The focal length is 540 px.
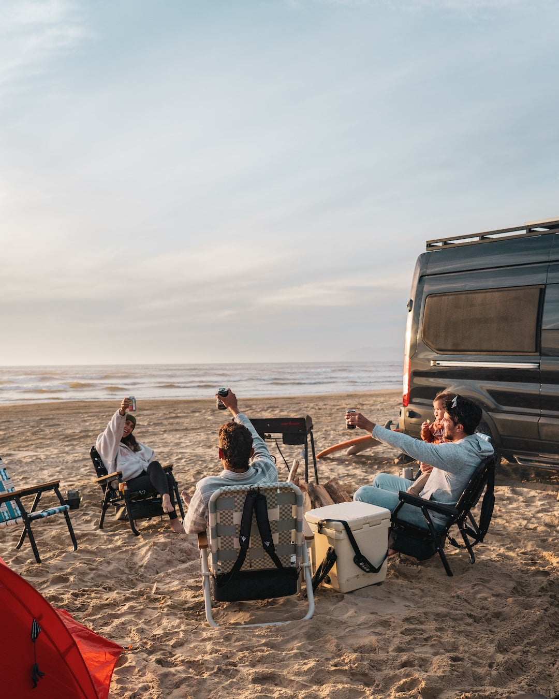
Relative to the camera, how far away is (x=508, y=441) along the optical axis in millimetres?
6031

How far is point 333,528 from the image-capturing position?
3.54 metres

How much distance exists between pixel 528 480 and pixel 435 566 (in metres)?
3.15

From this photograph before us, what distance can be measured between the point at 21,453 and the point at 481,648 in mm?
8554

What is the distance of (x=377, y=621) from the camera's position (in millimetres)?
3168

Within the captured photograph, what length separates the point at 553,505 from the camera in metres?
5.45

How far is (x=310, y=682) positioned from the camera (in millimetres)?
2590

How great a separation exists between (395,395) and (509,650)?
63.9ft

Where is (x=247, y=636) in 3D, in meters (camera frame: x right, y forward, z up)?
(-0.18, 3.04, -1.62)

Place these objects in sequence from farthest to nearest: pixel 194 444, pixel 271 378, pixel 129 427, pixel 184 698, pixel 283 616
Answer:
pixel 271 378, pixel 194 444, pixel 129 427, pixel 283 616, pixel 184 698

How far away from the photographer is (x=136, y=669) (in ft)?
9.11

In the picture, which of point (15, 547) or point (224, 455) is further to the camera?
point (15, 547)

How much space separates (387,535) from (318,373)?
43.7 m

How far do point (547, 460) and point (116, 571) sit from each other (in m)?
4.49

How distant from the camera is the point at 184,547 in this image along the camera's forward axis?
454 cm

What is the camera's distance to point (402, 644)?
9.55 ft

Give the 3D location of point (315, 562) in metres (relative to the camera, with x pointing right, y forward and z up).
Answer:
(0.25, 3.74, -1.48)

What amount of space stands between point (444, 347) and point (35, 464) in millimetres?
6315

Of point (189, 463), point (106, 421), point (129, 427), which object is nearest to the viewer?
point (129, 427)

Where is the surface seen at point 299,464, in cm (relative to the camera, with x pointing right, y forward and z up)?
(30, 793, -169)

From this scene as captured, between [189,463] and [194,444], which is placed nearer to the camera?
[189,463]

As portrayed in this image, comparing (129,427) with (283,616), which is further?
(129,427)

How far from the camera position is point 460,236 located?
653cm
